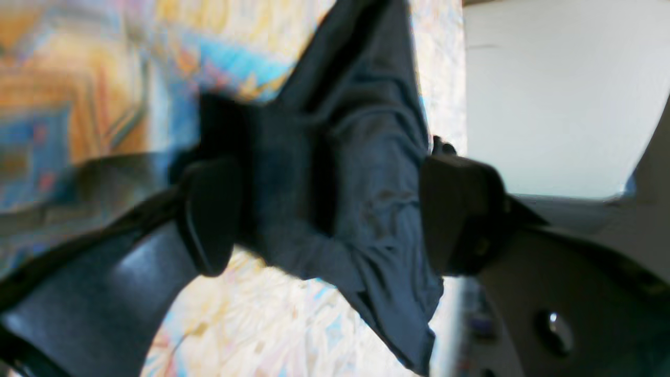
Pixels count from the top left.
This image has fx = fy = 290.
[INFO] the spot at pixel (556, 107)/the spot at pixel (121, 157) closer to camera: the spot at pixel (121, 157)
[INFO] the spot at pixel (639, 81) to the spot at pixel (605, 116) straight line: 10.5 cm
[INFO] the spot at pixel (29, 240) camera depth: 8.6 cm
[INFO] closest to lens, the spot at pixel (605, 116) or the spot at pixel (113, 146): the spot at pixel (113, 146)
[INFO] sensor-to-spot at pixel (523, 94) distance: 73.6 cm
